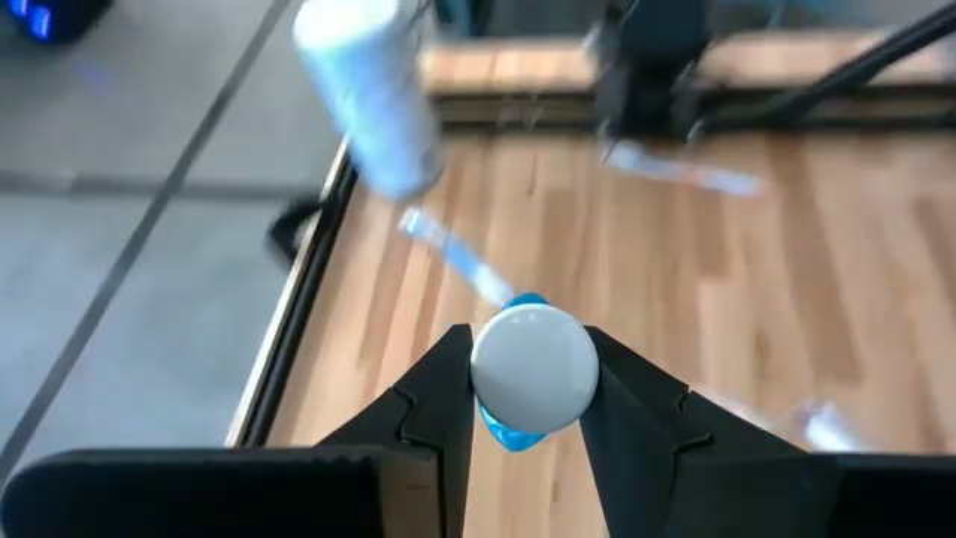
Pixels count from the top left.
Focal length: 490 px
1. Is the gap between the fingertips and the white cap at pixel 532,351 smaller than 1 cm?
No
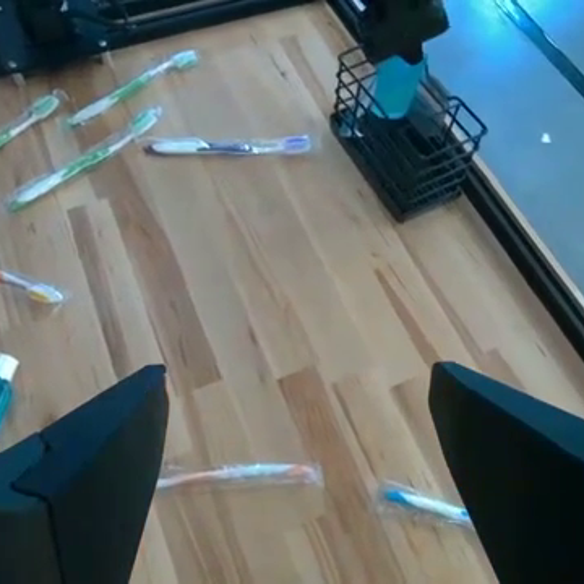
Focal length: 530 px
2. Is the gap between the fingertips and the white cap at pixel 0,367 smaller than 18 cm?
No
